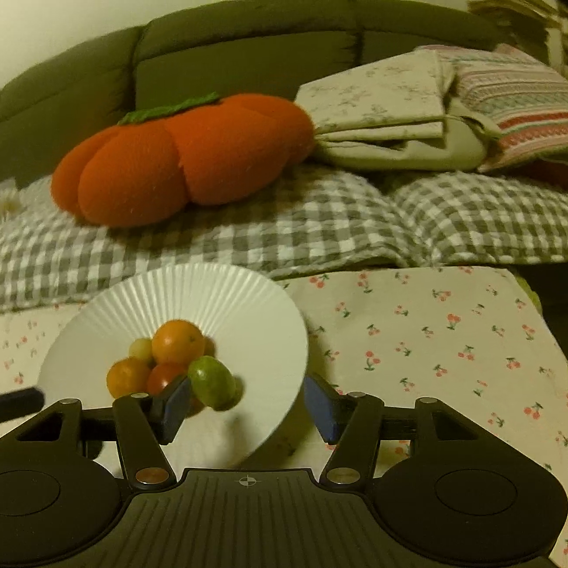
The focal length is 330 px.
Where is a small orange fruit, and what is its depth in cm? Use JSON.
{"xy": [178, 342], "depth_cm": 23.1}
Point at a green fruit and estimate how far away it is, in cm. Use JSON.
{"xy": [213, 381], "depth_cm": 20.1}
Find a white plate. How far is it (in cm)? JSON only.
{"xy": [254, 324], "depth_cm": 24.9}
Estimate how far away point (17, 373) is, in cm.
27.5
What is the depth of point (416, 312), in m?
0.26
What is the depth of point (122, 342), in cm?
26.7
